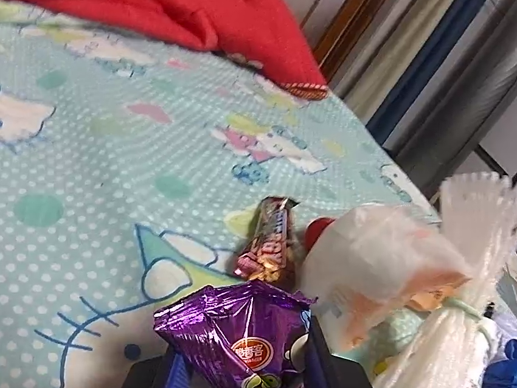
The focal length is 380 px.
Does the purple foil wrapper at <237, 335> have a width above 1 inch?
Yes
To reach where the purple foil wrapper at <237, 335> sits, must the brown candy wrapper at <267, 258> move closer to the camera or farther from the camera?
Closer
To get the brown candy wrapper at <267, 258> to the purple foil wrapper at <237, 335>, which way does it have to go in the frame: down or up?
Down
